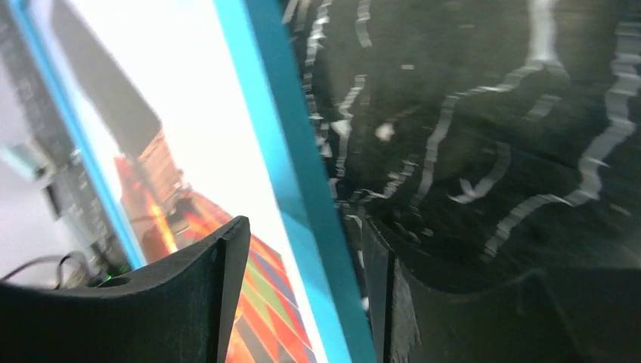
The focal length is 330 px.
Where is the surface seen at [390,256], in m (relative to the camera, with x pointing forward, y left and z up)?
(0.095, -0.020, -0.021)

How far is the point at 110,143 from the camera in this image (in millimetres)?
334

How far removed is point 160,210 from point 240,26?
22.3 cm

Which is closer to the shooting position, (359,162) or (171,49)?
(359,162)

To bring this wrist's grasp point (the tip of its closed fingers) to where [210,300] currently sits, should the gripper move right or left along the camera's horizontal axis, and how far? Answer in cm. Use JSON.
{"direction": "left", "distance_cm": 2.5}

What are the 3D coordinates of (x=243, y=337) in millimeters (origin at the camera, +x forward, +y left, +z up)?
(281, 67, -132)

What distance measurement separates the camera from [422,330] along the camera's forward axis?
6.6 cm

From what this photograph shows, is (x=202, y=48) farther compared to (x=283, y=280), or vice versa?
(x=283, y=280)

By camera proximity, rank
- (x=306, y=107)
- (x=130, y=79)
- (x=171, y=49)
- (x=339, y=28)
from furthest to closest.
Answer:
(x=130, y=79) > (x=171, y=49) > (x=306, y=107) > (x=339, y=28)

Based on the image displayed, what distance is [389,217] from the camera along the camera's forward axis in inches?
5.64

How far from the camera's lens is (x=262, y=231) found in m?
0.200

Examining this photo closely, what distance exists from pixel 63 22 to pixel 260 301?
0.310m

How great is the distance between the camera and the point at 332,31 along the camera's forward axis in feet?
0.418

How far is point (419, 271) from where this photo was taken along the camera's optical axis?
82 millimetres

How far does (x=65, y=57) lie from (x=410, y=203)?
384 millimetres

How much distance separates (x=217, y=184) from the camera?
8.58 inches

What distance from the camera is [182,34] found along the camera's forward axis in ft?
0.606

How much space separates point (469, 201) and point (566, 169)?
3.1 cm

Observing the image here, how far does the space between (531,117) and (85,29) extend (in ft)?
1.091

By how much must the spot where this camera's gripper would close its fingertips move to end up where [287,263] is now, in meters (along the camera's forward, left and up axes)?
(0.044, 0.012, -0.029)

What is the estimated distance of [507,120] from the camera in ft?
0.329

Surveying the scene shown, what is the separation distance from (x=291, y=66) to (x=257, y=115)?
2.7cm

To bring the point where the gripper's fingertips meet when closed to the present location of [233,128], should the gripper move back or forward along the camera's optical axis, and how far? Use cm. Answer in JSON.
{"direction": "forward", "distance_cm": 3.5}

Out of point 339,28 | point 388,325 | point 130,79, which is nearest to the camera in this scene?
point 388,325

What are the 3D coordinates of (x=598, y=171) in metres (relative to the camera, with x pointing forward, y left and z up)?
(0.091, -0.077, 0.004)

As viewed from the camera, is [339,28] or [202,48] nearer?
[339,28]

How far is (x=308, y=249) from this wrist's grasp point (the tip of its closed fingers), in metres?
0.021
